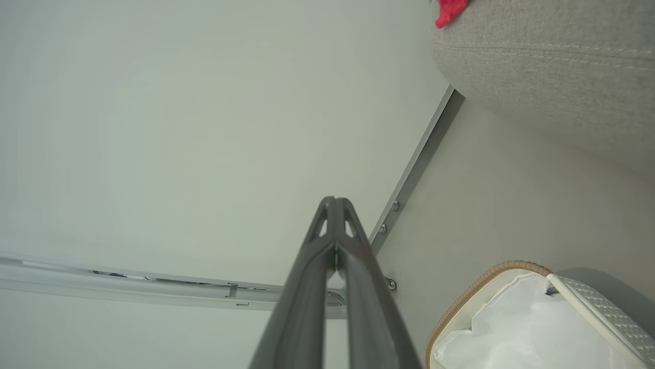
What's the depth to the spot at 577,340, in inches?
Around 12.6 inches.
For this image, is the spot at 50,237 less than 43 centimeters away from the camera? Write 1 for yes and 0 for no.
0
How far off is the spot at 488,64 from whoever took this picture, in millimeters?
239 millimeters from the camera.
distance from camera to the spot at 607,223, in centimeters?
About 35.2 centimeters from the camera.
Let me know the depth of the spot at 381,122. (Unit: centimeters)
Approximately 67.0 centimeters.
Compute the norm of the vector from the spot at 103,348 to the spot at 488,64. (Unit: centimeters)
90.6 centimeters
